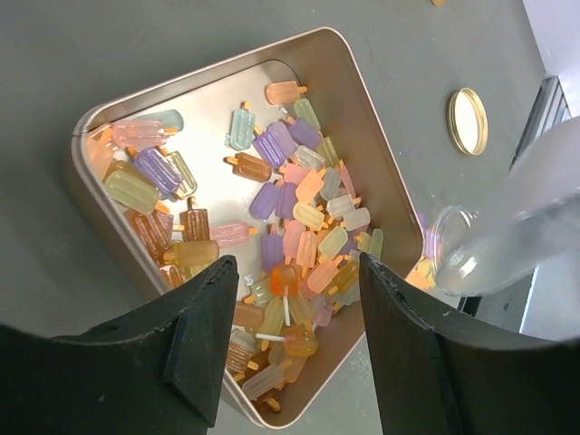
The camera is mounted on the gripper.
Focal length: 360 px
Checking: how far is the spot at (154, 316) from my camera right now? Around 3.3 in.
Q: distance between the spot at (154, 316) and the spot at (372, 339)? Around 2.9 in.
So how far away from us is the spot at (14, 308) in this picture? Around 6.4 in.
how far the spot at (437, 169) from the spot at (258, 124) Around 9.7 in.
Along the camera's optical axis, how much farther is the spot at (258, 124) than the spot at (372, 339)? Around 5.2 in.
How far off is the spot at (133, 168) from whoever took this picture? Around 7.5 in.
Give me the range from the camera to the spot at (437, 169). Around 16.0 in.
